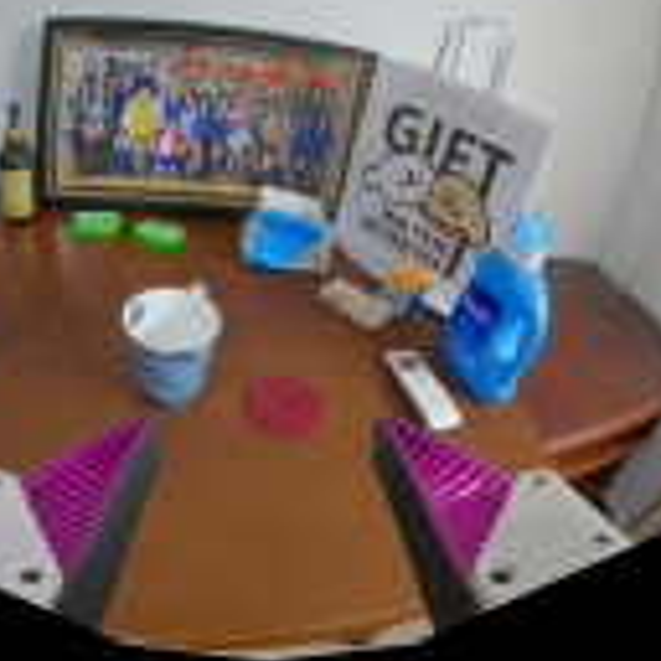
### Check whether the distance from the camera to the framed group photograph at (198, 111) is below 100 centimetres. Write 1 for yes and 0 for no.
1

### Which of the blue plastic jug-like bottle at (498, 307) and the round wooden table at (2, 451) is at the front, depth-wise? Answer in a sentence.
Between the blue plastic jug-like bottle at (498, 307) and the round wooden table at (2, 451), the one closer to the camera is the round wooden table.

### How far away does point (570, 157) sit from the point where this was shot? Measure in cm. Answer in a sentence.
Point (570, 157) is at a depth of 104 centimetres.

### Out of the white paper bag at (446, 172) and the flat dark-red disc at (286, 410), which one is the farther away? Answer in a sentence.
For the white paper bag at (446, 172) versus the flat dark-red disc at (286, 410), the deeper object is the white paper bag.

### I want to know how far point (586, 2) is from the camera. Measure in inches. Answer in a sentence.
Point (586, 2) appears at a camera distance of 30 inches.

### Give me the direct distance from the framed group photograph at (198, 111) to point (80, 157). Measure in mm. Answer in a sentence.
From the framed group photograph at (198, 111) to point (80, 157) it is 231 millimetres.

